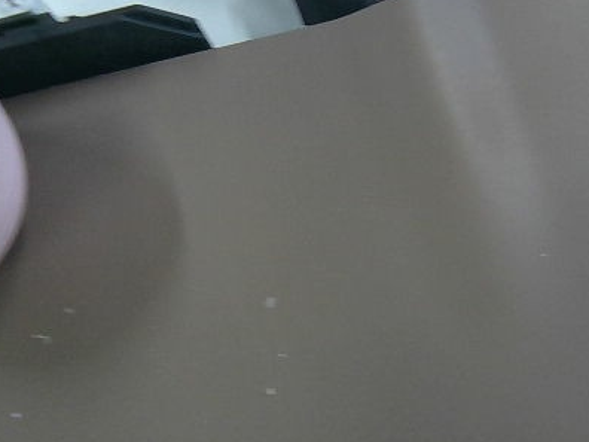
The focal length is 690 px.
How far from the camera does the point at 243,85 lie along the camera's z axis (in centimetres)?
54.1

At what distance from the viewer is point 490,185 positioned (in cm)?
47.8

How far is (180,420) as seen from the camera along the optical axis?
0.482m

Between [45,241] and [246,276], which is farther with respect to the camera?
[45,241]

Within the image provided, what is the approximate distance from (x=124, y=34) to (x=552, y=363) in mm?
387

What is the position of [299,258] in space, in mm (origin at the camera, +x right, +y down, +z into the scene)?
(4, 27, 495)

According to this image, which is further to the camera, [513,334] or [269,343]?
[269,343]

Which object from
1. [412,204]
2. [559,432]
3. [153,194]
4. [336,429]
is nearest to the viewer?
[559,432]

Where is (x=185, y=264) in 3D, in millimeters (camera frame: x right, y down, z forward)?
(-79, 31, 512)

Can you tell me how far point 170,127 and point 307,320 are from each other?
18.6 cm

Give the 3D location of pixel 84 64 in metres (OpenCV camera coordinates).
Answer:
(-0.162, -0.121, 0.559)

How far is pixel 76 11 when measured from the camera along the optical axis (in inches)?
24.22

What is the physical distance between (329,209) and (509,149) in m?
0.135

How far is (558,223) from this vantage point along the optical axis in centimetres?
46.1

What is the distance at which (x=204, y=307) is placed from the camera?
1.641ft

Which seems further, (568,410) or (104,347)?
(104,347)

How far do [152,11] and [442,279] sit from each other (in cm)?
29.1

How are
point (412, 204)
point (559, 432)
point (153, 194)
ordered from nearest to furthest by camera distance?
point (559, 432), point (412, 204), point (153, 194)

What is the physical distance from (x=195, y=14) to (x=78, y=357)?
0.962 feet

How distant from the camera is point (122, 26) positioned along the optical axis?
52.4 cm

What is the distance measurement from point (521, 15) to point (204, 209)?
10.89 inches

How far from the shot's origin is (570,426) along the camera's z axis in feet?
1.396

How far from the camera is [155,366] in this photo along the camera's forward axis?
49.6cm
